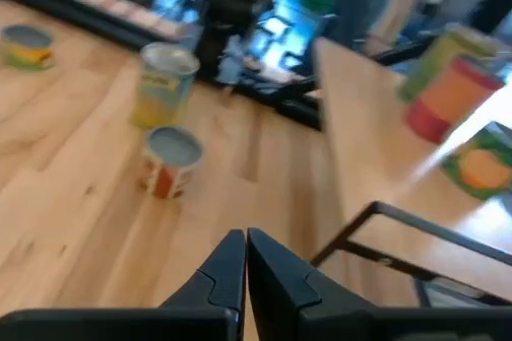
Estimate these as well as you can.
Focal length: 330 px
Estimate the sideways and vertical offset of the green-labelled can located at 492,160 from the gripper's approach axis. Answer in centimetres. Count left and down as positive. -24.9, 2.6
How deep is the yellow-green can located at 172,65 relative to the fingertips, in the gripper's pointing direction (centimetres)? 32.4
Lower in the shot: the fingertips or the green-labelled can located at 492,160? The fingertips.
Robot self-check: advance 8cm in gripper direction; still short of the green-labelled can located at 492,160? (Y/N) Y.
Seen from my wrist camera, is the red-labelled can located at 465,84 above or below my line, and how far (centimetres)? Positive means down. -3.9
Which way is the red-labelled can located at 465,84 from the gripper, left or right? right
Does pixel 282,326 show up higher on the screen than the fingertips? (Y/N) N.
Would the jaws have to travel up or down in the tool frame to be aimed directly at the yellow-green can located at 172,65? up
